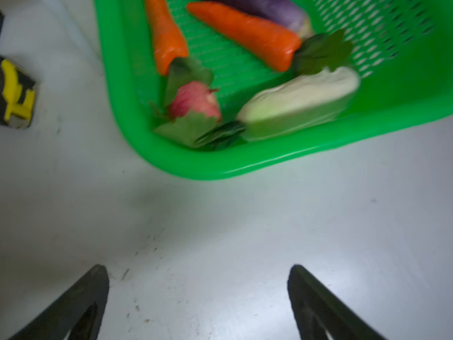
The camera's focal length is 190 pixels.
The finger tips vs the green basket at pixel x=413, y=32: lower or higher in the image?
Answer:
The finger tips are lower in the image.
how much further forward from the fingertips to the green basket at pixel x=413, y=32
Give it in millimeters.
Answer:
127 mm.
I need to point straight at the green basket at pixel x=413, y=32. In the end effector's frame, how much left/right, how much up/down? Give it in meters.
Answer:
Go 0.18 m right and 0.11 m up.
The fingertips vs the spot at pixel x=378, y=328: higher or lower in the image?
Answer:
The fingertips are higher in the image.
